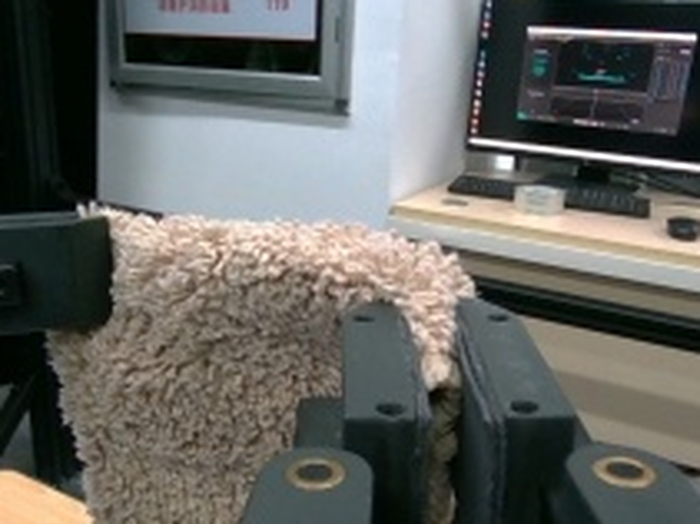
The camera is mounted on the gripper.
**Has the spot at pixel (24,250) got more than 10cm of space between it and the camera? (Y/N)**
Y

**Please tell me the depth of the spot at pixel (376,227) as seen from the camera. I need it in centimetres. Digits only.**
151

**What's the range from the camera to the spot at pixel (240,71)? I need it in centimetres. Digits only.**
158

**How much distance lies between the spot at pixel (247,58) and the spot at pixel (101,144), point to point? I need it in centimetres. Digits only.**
49

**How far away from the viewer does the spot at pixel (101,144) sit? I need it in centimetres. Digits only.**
181

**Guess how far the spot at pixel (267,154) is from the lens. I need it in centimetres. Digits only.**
159

